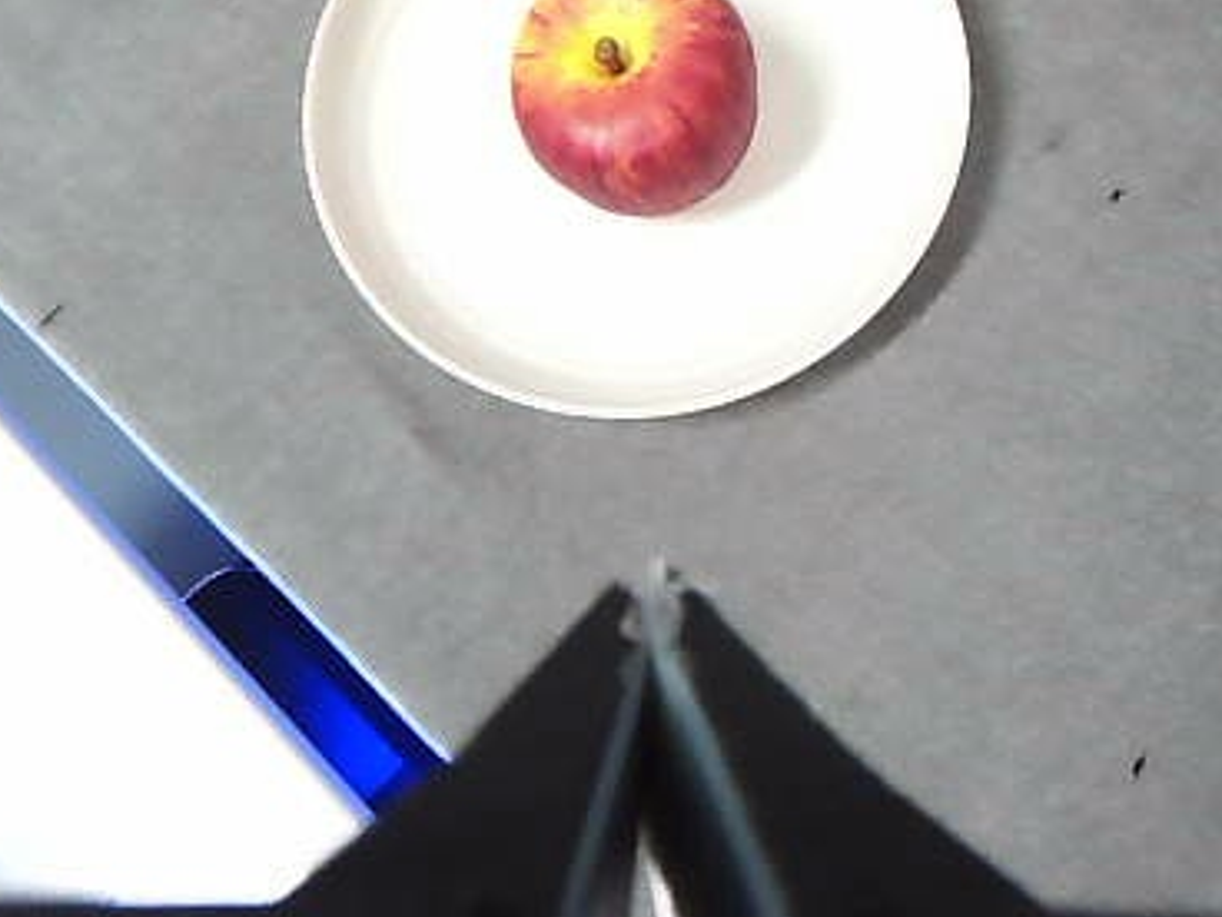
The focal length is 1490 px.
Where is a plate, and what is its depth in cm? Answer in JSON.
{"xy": [841, 201], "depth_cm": 44.8}
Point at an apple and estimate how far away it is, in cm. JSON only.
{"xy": [635, 84], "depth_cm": 40.7}
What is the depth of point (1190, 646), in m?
0.414
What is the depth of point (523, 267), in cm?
45.5
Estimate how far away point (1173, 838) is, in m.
0.402
